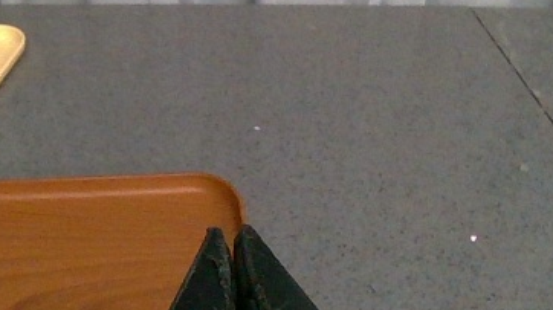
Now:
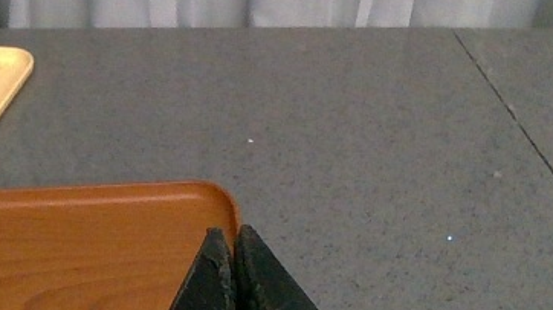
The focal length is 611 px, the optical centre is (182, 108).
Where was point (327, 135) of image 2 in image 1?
[339, 122]
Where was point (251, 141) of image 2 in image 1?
[257, 128]
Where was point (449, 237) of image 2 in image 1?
[473, 237]
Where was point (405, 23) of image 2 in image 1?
[422, 1]
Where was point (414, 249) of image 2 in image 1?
[435, 250]
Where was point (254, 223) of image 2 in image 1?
[259, 220]
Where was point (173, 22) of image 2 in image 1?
out of view
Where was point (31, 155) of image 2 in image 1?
[21, 142]
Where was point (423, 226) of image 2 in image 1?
[445, 225]
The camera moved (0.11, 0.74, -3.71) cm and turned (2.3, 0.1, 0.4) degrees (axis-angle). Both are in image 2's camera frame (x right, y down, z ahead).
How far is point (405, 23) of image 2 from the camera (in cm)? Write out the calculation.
Match in image 1: (422, 1)
Lens distortion: small
With the camera's turn undone = (422, 1) rotated by (-2.3, -0.1, -0.4) degrees = (419, 25)
Disparity in x = 419 - 405 = 14 px
Pixels from centre = 419 - 182 = 237 px
Depth = (focal length * move right - pixels from centre * move ahead) / disparity = (611 * 0.11 - 237 * (-3.71)) / 14 = (67.21 - (-879.27)) / 14 = 946.48 / 14 = 67.6 cm
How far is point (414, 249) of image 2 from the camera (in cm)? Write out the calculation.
Match in image 1: (435, 250)
Lens distortion: small
With the camera's turn undone = (435, 250) rotated by (-2.3, -0.1, -0.4) degrees = (437, 274)
Disparity in y = 274 - 249 = 25 px
Pixels from centre = 274 - 108 = 166 px
Depth = (focal length * move down - pixels from centre * move ahead) / disparity = (611 * 0.74 - 166 * (-3.71)) / 25 = (452.14 - (-615.86)) / 25 = 1068 / 25 = 42.7 cm
